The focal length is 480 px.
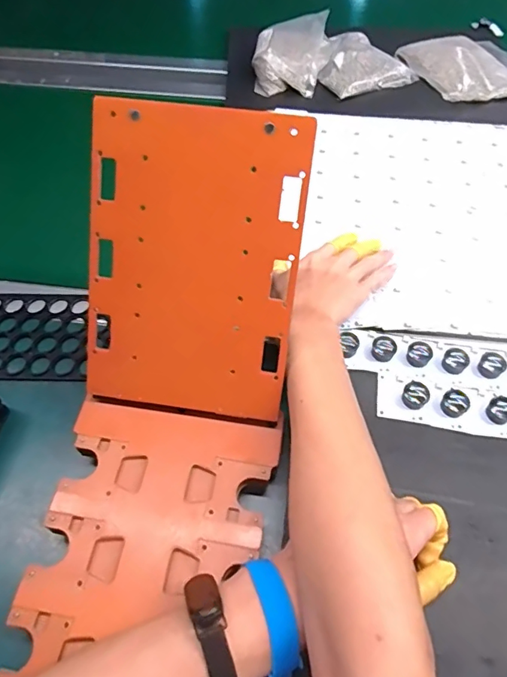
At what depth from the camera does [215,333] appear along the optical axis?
0.375 m

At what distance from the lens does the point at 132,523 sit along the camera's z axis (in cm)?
36.6

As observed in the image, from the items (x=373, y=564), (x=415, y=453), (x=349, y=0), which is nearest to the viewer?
(x=373, y=564)

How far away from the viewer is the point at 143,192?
13.48 inches

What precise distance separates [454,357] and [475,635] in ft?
0.718

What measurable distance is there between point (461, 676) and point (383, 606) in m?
0.145

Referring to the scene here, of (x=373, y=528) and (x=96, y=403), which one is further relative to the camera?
(x=96, y=403)

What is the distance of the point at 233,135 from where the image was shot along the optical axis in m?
0.326

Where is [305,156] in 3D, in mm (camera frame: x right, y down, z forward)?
(37, -129, 328)

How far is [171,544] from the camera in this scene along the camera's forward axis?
0.360 meters

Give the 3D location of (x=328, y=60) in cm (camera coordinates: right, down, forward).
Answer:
(12.3, -45.2, 74.4)

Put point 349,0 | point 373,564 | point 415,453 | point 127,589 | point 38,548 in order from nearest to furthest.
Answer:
point 373,564
point 127,589
point 38,548
point 415,453
point 349,0

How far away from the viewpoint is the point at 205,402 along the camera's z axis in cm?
40.1

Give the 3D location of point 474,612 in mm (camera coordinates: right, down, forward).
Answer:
(159, 196, 369)

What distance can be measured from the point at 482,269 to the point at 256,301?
0.310 meters

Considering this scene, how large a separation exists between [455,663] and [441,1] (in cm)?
126.8

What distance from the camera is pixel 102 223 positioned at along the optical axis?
1.163ft

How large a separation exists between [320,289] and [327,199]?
179 millimetres

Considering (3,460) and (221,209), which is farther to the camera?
(3,460)

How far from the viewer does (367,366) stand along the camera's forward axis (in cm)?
46.6

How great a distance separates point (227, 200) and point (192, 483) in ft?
0.715

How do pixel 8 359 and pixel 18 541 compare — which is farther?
pixel 8 359

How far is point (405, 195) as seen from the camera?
1.961 feet
